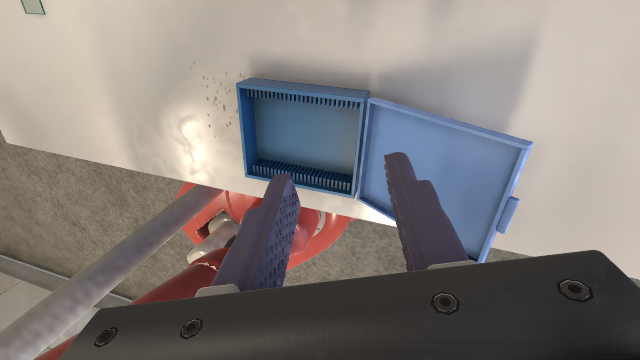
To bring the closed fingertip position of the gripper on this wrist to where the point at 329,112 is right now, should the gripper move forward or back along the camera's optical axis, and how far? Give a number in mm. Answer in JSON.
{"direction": "forward", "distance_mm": 103}

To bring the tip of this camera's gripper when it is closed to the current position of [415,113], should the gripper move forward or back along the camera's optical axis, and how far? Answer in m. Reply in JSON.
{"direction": "forward", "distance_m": 0.042}

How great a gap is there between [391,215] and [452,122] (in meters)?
0.088

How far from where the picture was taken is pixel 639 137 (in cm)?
20.0

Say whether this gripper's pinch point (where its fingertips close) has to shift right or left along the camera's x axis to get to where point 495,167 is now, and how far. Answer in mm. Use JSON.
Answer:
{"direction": "right", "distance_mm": 89}

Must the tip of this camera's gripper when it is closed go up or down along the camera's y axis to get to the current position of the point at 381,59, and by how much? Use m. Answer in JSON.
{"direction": "up", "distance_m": 0.089}

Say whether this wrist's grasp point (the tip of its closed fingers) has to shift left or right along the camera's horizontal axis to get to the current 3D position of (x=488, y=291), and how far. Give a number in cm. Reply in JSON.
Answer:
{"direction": "right", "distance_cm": 2.0}

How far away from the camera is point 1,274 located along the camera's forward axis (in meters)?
2.211

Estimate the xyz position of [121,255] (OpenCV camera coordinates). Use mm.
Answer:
(-318, 121, 495)

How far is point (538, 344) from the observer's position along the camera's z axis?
0.046m

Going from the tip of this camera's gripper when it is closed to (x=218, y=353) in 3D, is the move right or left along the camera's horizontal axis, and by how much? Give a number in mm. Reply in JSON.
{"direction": "left", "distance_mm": 29}

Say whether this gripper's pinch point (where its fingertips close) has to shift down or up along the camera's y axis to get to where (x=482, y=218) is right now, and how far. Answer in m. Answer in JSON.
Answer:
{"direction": "down", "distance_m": 0.023}

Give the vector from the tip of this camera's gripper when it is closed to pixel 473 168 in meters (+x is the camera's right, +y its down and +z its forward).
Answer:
(0.082, -0.007, 0.031)

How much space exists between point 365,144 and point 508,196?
0.333 ft

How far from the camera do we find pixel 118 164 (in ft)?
1.217

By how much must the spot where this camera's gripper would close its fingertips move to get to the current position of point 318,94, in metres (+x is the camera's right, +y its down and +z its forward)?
(-0.011, -0.064, 0.076)

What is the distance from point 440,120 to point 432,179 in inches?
1.67

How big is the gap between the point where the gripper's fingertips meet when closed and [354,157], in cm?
11.9

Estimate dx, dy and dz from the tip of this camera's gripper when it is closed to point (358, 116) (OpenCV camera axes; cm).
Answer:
(2.1, -5.2, 9.7)

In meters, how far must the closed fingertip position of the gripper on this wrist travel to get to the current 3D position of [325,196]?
0.148
